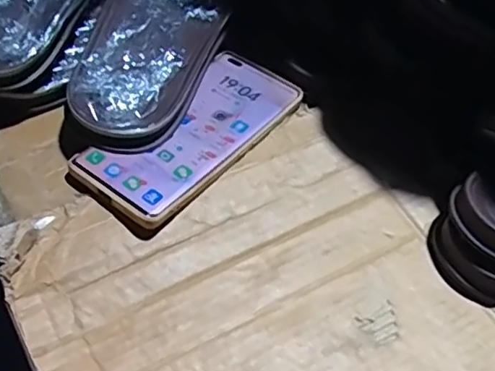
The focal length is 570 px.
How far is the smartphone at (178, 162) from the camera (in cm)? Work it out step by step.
Edges: (105, 208), (262, 68)
Actual size parallel to the image plane ≈ 14.3 cm
Size in the image = √((262 - 105)² + (208 - 68)²) = 210 px
Depth = focal length × actual size / size in the image = 570 × 14.3 / 210 = 38.8 cm
